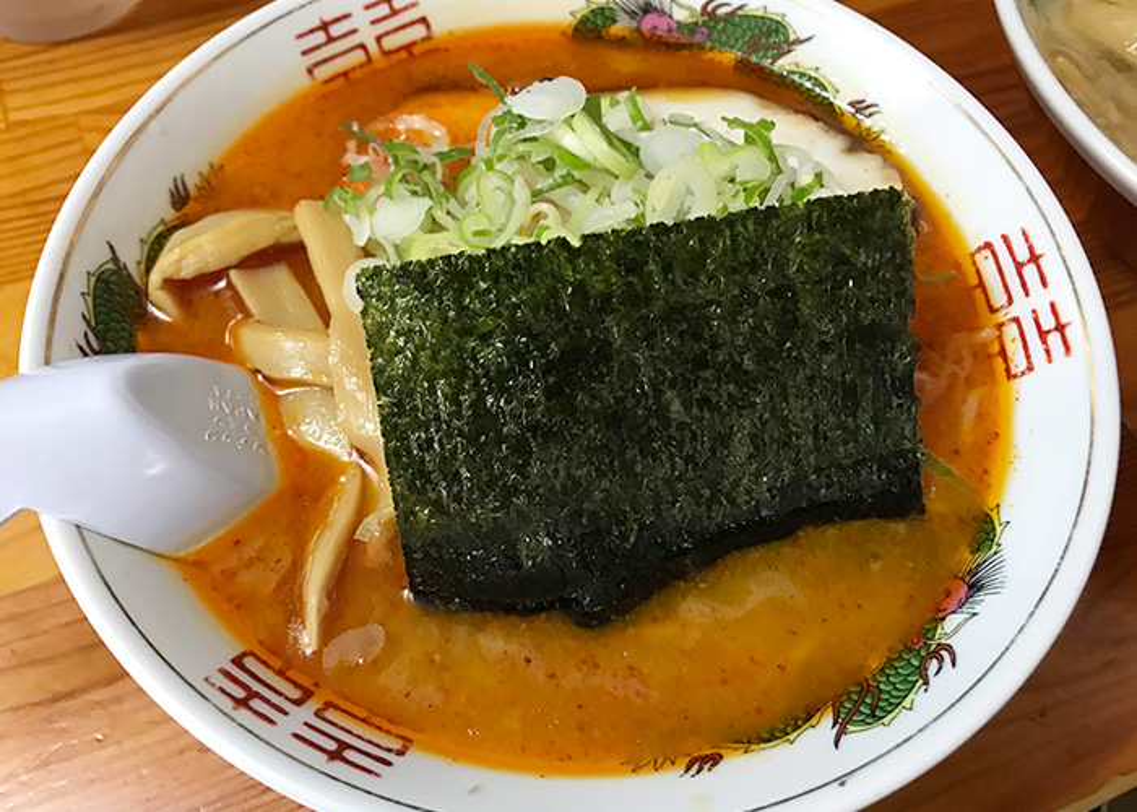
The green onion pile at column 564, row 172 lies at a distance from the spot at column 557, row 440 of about 2.4 inches.
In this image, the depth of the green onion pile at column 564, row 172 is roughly 9.9 inches.
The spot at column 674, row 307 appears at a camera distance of 8.5 inches.
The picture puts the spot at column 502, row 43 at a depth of 11.2 inches.
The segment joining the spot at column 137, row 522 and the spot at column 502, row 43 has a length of 5.1 inches.
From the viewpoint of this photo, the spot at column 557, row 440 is 8.5 inches away.
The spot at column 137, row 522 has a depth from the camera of 8.6 inches.
